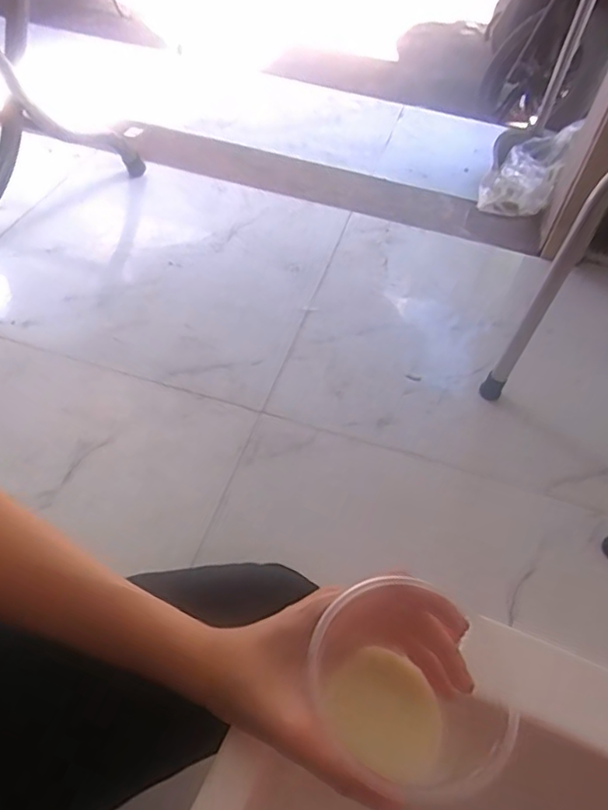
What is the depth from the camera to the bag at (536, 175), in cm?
125.9
